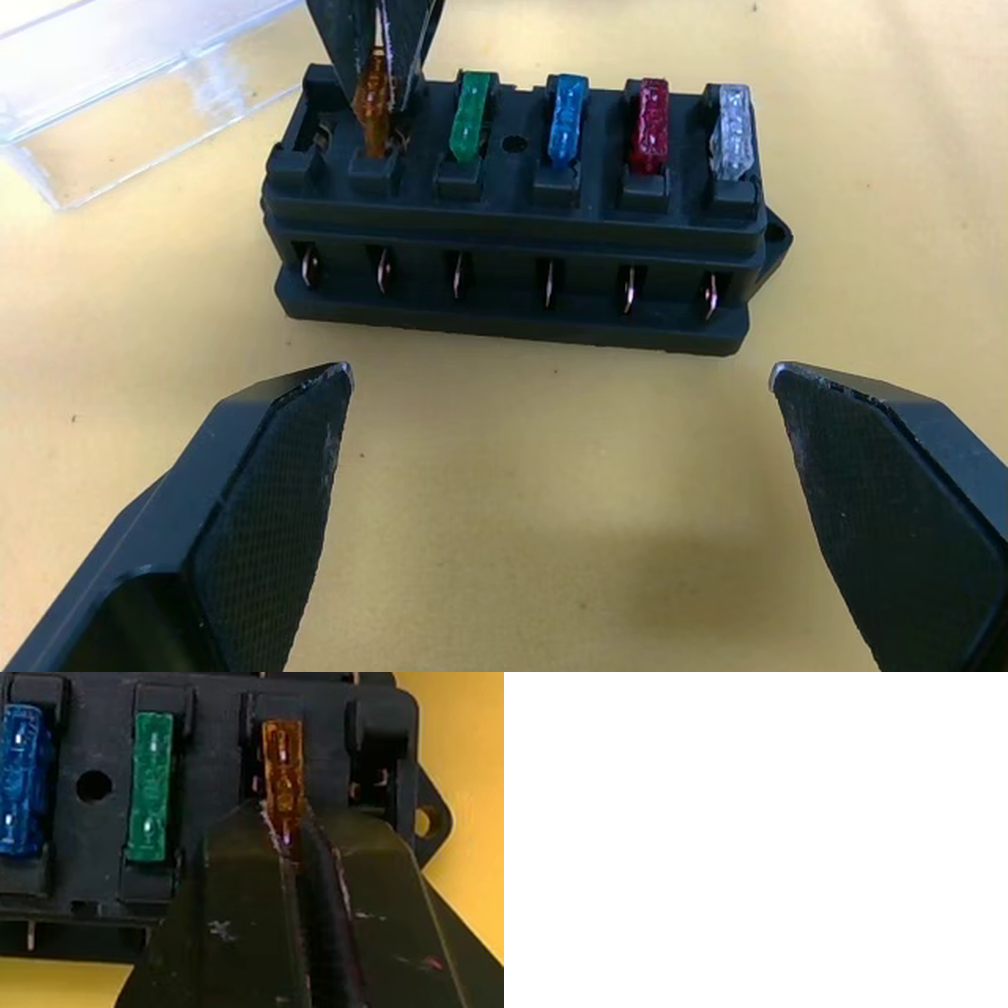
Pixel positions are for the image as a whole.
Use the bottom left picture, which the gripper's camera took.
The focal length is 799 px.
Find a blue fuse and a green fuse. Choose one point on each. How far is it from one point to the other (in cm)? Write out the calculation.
Blue fuse: at (17, 778), depth ≈ 10.0 cm
Green fuse: at (150, 786), depth ≈ 10.2 cm
Difference across the image ≈ 1.7 cm
Depth difference = 10.2 - 10.0 = 0.2 cm
Straight-line distance = √(difference across the image² + depth difference²) = √(1.7² + 0.2²) = 1.7 cm
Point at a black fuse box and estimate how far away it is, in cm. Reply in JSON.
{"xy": [93, 790], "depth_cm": 10.8}
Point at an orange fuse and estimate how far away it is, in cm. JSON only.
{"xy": [278, 756], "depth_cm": 10.6}
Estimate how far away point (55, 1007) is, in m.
0.123
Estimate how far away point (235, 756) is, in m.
0.110
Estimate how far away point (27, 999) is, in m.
0.123
